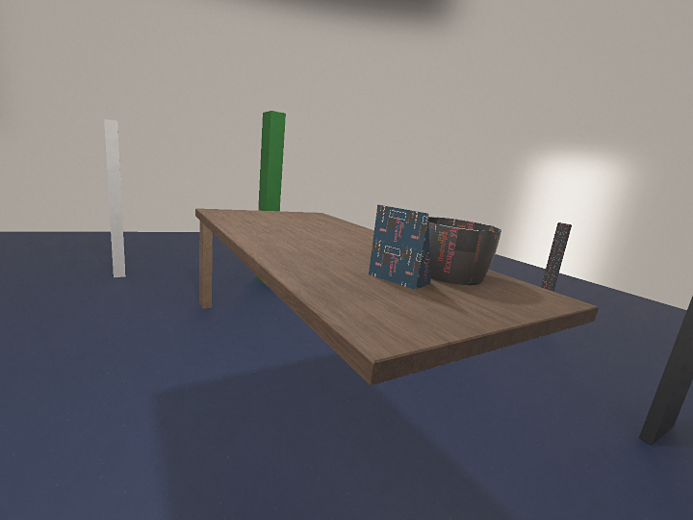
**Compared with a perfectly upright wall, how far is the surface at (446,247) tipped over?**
5 deg.

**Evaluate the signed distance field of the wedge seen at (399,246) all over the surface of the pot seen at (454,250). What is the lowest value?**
3.0 cm.

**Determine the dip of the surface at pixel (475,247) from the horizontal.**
87 deg.

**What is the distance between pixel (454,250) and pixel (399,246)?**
10.8 cm.

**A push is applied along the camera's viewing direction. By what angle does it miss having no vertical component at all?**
14 deg.

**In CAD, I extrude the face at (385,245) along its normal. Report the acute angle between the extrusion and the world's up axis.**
90 deg.

